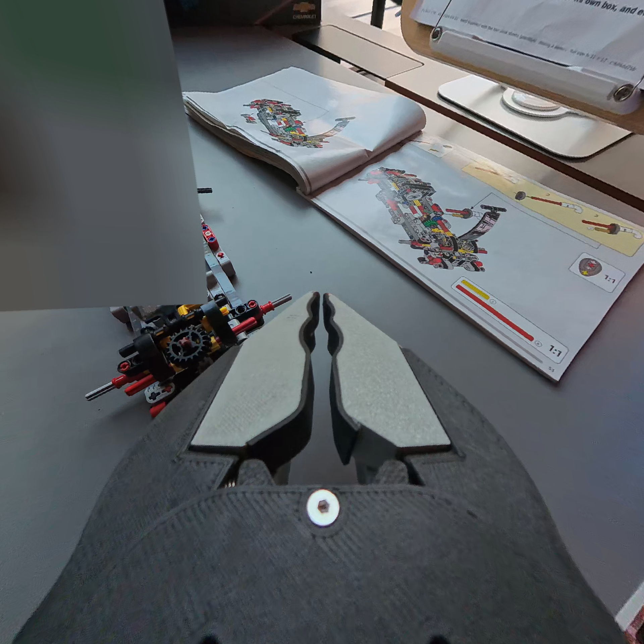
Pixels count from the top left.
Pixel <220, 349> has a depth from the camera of 16 cm.
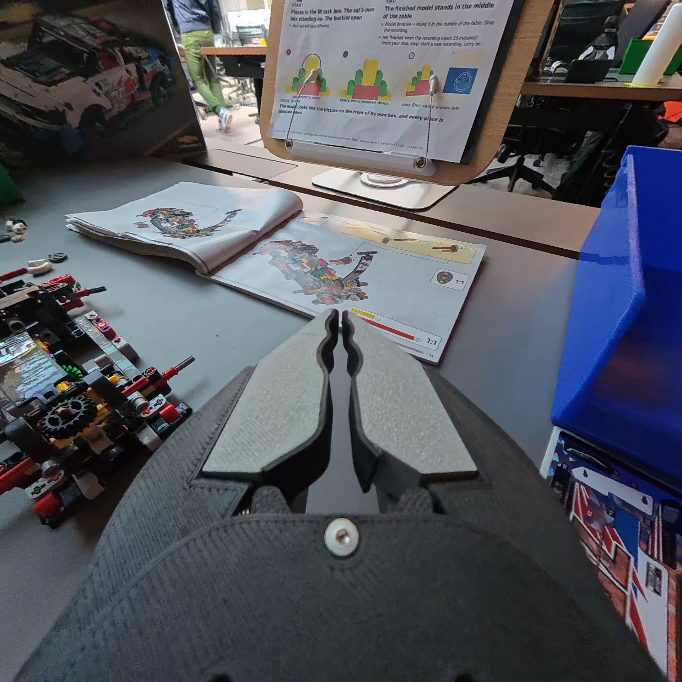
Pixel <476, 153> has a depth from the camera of 33 cm.
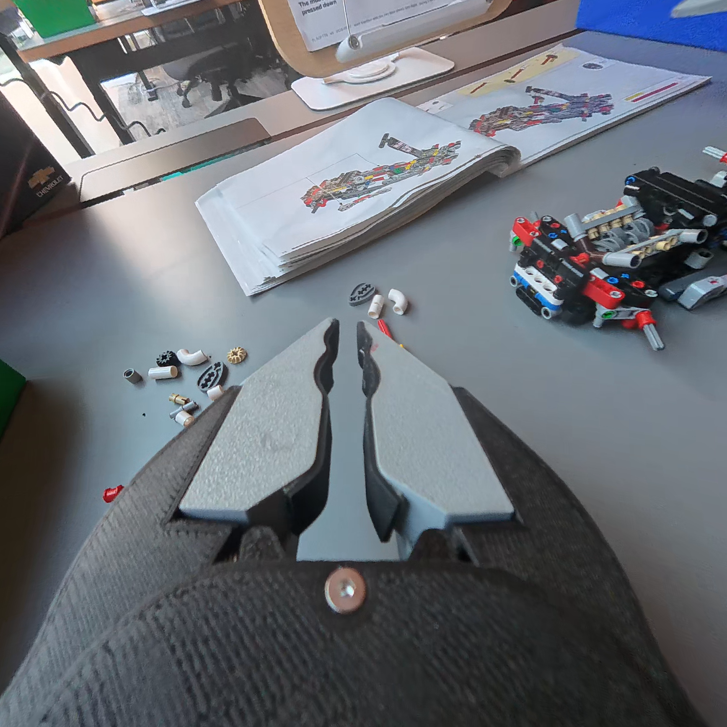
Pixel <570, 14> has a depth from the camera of 56 cm.
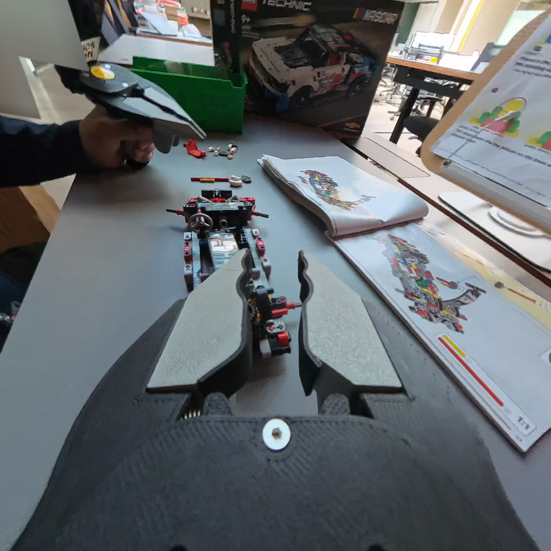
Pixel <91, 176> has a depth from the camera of 36 cm.
